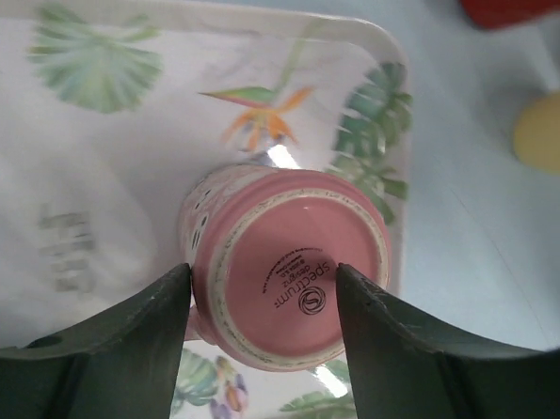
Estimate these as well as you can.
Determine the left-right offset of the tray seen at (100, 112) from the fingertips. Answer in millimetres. 99 millimetres left
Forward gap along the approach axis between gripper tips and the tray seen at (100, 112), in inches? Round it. 4 inches
